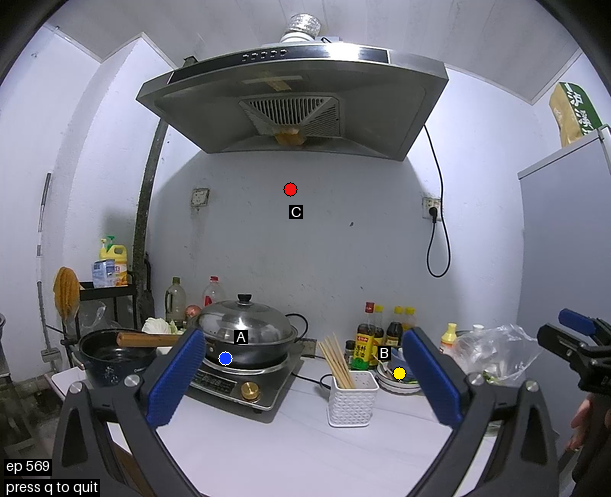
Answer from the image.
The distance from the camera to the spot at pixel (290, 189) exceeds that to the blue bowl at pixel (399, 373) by 297 mm.
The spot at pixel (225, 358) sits 534 mm from the camera.
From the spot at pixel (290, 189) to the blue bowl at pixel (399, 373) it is 789 mm.
